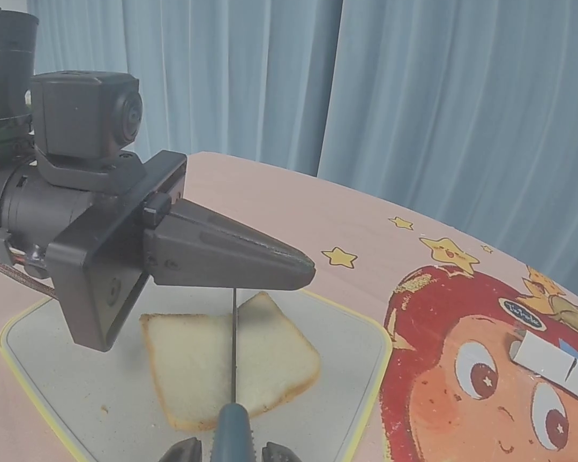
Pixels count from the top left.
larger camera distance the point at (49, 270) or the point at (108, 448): The point at (108, 448)
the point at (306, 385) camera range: 148 mm
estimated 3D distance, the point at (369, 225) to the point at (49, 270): 358 mm
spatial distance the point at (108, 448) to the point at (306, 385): 119 mm
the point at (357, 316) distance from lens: 214 mm
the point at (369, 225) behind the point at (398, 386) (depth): 211 mm
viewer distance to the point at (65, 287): 68 mm
